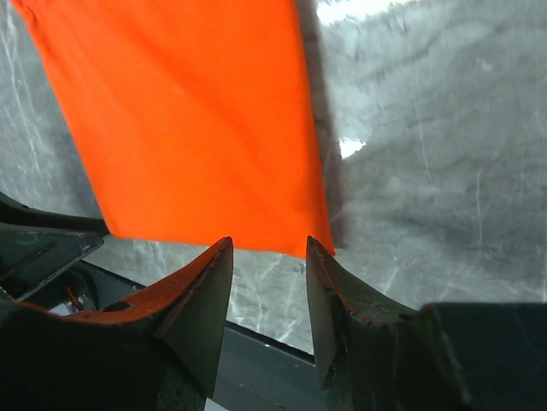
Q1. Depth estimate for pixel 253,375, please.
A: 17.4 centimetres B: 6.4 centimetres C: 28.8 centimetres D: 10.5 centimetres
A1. C

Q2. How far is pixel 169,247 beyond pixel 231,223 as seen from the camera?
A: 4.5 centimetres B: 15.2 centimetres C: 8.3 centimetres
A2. C

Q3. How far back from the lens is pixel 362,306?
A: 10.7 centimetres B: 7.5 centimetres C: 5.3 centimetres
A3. B

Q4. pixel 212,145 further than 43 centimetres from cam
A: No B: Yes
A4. A

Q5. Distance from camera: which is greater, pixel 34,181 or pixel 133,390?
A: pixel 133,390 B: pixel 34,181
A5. B

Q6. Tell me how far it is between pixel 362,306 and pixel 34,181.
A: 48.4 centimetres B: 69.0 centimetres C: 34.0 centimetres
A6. A

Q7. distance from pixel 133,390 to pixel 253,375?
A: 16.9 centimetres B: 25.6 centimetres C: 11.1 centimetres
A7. B

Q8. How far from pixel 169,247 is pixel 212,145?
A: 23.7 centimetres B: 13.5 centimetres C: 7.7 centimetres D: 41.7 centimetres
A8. B

